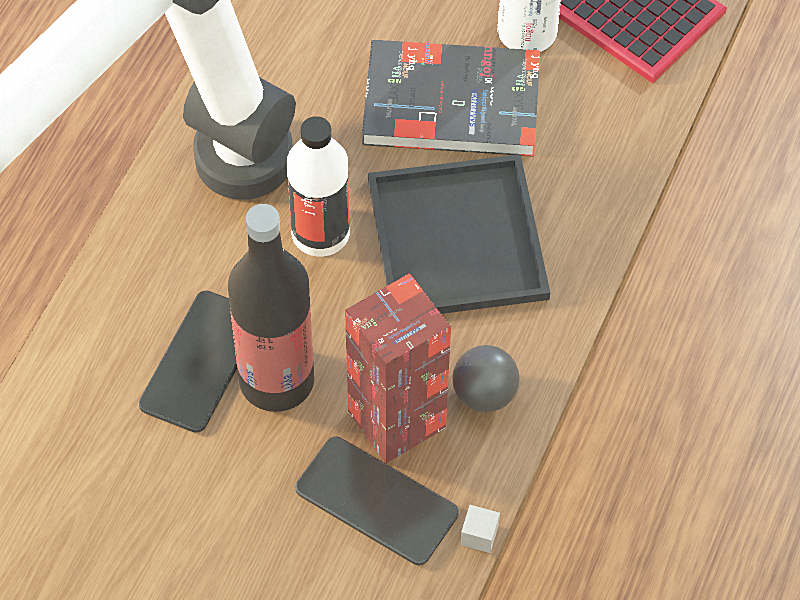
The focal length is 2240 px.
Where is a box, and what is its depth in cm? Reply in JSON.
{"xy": [397, 367], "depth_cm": 205.0}
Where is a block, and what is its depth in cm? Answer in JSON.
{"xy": [480, 528], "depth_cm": 214.0}
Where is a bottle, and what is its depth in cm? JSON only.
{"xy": [271, 318], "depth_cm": 207.5}
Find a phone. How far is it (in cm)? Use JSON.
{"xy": [194, 366], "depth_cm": 225.2}
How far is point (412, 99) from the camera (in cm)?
240.4
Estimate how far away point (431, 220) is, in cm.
234.7
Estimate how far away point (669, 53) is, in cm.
244.5
